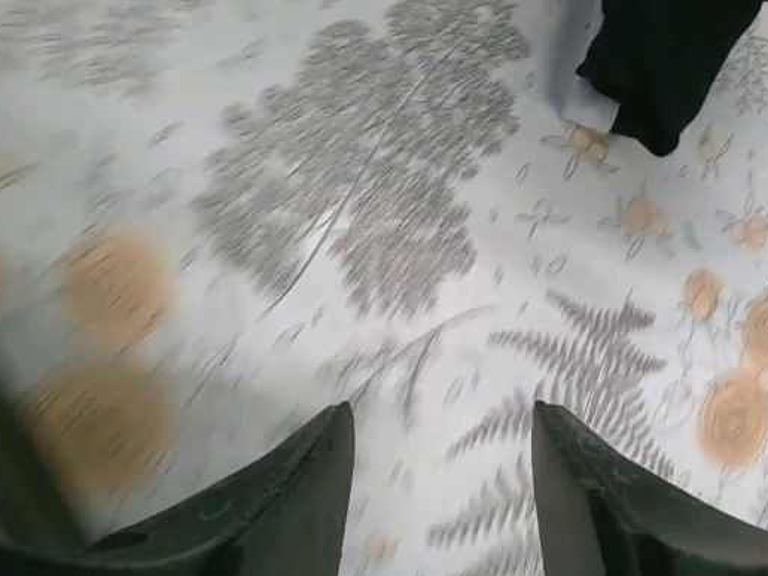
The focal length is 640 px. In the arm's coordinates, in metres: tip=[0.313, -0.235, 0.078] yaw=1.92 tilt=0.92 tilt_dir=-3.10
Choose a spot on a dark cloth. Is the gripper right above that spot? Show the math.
Dark cloth: pixel (674, 18)
Spot straight below the gripper: (375, 393)
Offset right in the image ≈ 0.096 m
Offset up in the image ≈ 0.127 m
Image right, in the arm's axes = (cos(yaw), sin(yaw)) = (cos(1.92), sin(1.92)) = (-0.342, 0.940)
Image up, in the arm's axes = (-sin(yaw), cos(yaw)) = (-0.940, -0.342)
Move = offset right · image right + offset up · image up = 0.096 · (-0.342, 0.940) + 0.127 · (-0.940, -0.342) = (-0.152, 0.047) m
Goal = tip + move = (0.313, -0.235) + (-0.152, 0.047) = (0.161, -0.188) m
Distance to move = √((-0.152)² + 0.047²) = 0.159 m
Lined up (within 0.02 m)? 0.159 ≥ 0.02, so no
